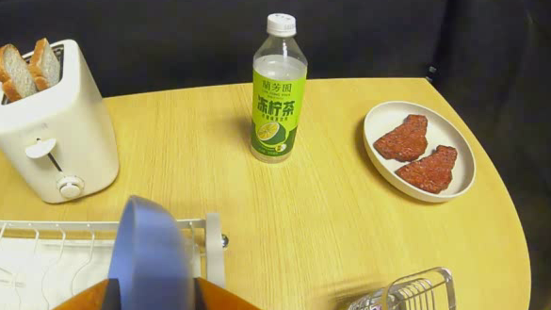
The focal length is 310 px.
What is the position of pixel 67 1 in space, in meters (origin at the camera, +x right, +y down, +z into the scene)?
(-0.304, -0.297, 0.355)

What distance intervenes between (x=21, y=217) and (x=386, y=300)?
0.425m

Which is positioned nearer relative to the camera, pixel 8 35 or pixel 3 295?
pixel 3 295

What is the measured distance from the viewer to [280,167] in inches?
16.30

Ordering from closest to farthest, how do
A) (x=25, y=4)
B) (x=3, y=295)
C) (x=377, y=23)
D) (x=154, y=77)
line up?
(x=3, y=295) < (x=25, y=4) < (x=154, y=77) < (x=377, y=23)

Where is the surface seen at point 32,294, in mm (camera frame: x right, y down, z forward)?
(-241, 180, 221)

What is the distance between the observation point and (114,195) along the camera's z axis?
13.49 inches

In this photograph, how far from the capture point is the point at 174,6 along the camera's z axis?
44.6 cm

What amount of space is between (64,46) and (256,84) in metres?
0.263

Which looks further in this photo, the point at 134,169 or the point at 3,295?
the point at 134,169

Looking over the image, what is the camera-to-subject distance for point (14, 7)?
0.312m

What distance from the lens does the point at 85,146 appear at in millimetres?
276

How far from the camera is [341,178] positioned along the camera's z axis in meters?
0.410

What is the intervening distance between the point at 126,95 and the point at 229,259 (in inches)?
15.81

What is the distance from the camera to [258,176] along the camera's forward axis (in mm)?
397

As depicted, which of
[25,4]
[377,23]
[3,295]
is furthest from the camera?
[377,23]

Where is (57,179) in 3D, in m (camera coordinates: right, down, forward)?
(-0.237, 0.032, 0.278)

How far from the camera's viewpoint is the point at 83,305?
0.092 m

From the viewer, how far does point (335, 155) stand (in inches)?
17.29

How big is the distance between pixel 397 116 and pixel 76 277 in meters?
0.540

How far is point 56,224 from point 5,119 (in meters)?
0.132

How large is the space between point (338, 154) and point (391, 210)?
12.0 cm
